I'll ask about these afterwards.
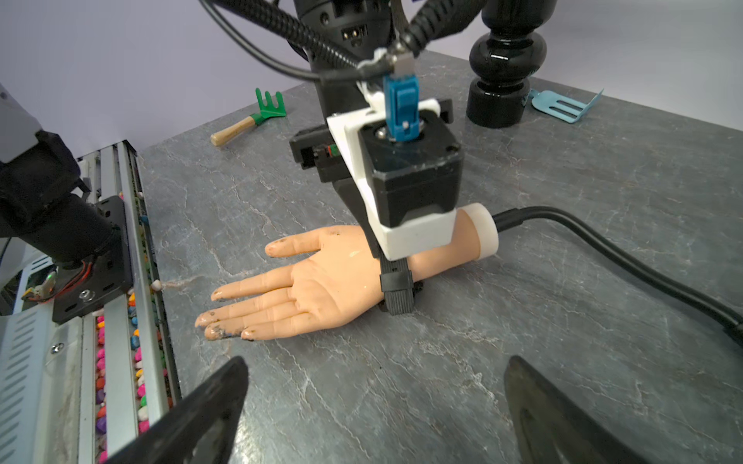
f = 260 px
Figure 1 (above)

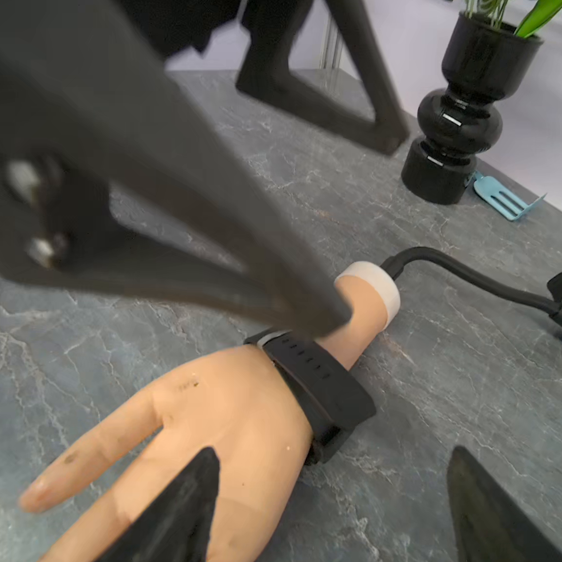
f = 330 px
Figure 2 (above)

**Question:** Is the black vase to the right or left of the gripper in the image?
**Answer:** right

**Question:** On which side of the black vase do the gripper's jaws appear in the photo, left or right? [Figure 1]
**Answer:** left

